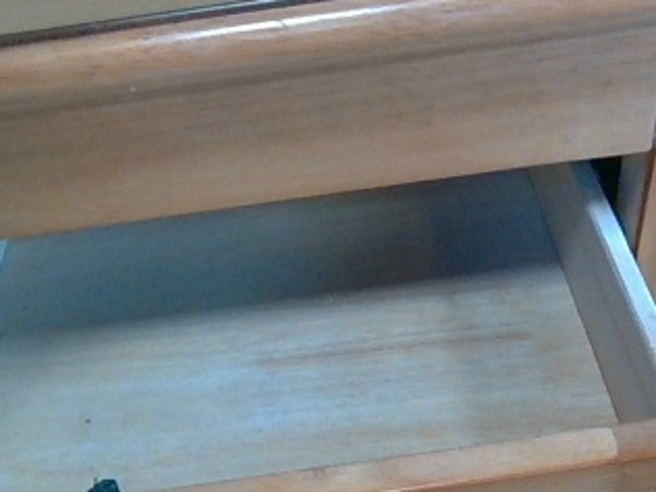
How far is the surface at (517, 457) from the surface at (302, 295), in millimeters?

Somewhere around 228 millimeters.

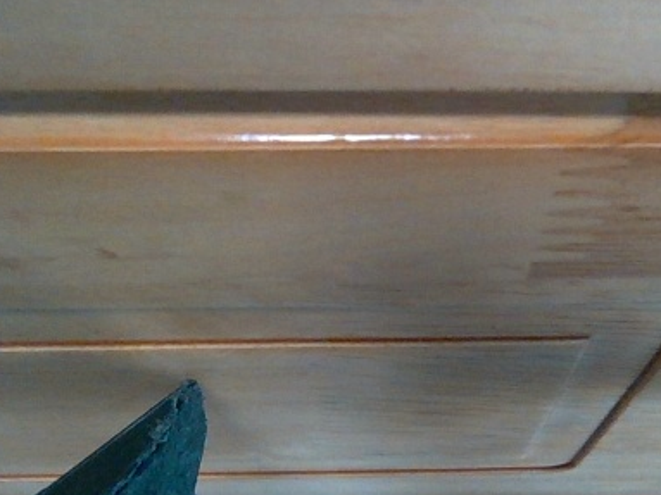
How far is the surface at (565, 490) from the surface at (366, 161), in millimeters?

Somewhere around 135 millimeters.

